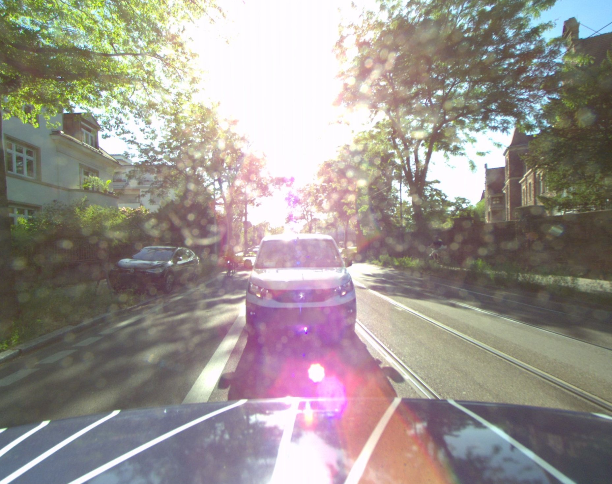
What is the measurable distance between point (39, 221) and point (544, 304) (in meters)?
16.0

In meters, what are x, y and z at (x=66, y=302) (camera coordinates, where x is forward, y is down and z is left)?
(7.50, 1.56, 6.18)

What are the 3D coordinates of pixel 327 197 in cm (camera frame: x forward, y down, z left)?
(5095, -740, -355)

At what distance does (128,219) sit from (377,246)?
24293 millimetres

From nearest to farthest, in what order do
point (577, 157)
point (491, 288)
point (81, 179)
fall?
1. point (491, 288)
2. point (577, 157)
3. point (81, 179)

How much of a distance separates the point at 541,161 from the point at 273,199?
28.0 m

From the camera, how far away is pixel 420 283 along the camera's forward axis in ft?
40.9

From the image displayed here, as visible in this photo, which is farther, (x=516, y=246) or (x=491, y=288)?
(x=516, y=246)

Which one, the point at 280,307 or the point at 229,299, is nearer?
the point at 280,307

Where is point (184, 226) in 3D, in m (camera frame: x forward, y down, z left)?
(26.53, -1.34, 10.91)

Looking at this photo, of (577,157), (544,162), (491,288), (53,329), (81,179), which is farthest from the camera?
(81,179)

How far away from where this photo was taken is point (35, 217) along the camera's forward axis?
1033 centimetres

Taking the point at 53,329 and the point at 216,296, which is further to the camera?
the point at 216,296

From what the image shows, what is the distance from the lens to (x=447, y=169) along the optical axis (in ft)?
61.9

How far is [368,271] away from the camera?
17.9 meters

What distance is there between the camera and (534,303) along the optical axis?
26.9ft

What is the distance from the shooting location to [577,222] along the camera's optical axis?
428 inches

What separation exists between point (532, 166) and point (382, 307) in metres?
13.9

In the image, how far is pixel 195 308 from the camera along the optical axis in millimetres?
8229

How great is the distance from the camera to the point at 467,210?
254ft

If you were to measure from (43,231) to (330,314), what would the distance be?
12.0 metres

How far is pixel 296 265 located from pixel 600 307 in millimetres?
6914

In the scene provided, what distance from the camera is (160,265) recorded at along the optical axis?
33.7ft
